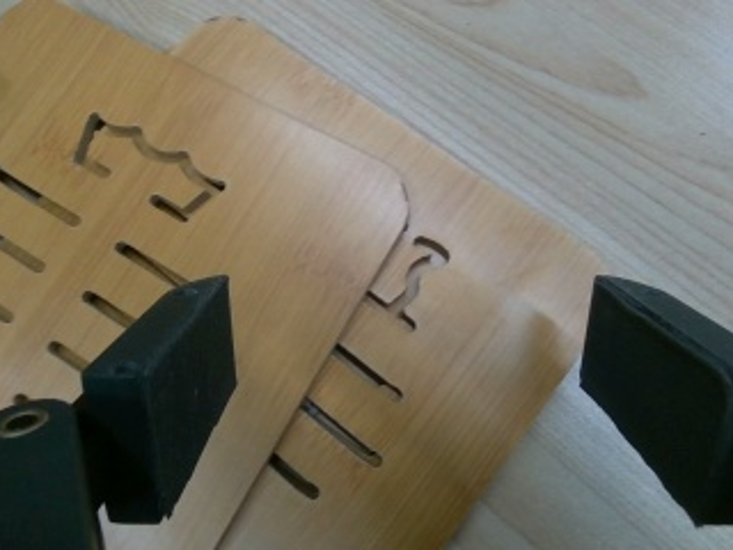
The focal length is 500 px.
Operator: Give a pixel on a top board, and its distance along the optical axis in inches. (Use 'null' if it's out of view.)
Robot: (227, 207), 5.2 in
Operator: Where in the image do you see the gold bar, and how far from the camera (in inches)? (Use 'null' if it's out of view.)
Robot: null
